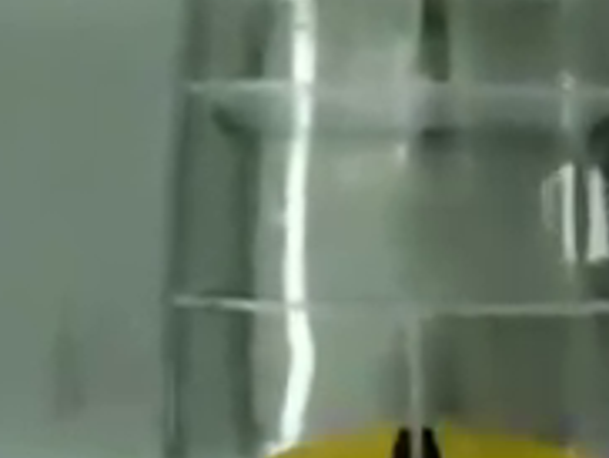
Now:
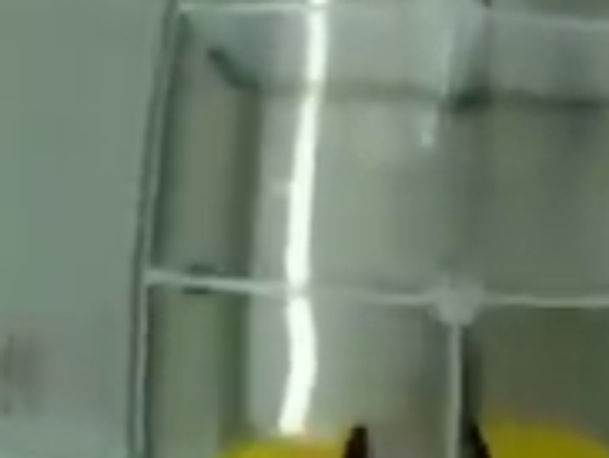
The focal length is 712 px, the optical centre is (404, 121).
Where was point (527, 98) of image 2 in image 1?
[479, 134]
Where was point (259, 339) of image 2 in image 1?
[263, 348]
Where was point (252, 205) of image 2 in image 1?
[252, 234]
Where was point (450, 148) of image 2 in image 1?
[416, 181]
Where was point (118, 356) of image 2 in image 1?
[149, 365]
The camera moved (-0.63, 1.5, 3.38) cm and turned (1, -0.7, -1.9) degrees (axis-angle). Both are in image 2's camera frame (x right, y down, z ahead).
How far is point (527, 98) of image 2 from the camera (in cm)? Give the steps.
Same point in image 1: (479, 134)
Lens distortion: small
Without the rotation = (479, 134) rotated by (-1, 0.7, 1.9) degrees = (487, 149)
Parallax in y = 149 - 98 = 51 px
Pixels from centre = 149 - 121 = 28 px
Depth = (focal length * move down - pixels from centre * move ahead) / parallax = (712 * 1.5 - 28 * 3.38) / 51 = (1068 - 94.64) / 51 = 973.36 / 51 = 19.1 cm
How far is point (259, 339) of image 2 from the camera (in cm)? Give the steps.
Same point in image 1: (263, 348)
Lens distortion: too large to triangulate
Depth by eye ~ 16.9 cm
